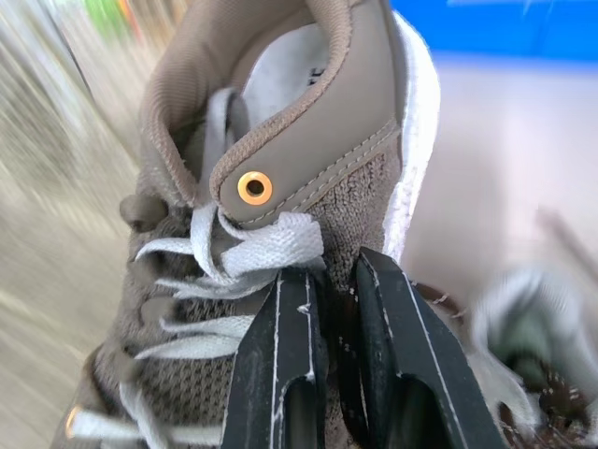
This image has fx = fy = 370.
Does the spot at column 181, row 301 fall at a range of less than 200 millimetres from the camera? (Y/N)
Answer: Y
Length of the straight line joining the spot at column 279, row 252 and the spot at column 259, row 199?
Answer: 13 millimetres
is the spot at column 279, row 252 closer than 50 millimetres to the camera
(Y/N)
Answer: N
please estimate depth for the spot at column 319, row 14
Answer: 104 millimetres
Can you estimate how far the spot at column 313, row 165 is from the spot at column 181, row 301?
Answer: 48 millimetres
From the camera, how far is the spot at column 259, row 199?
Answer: 82 millimetres
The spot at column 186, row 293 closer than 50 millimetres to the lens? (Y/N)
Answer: N
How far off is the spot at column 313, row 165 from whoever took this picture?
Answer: 85 millimetres
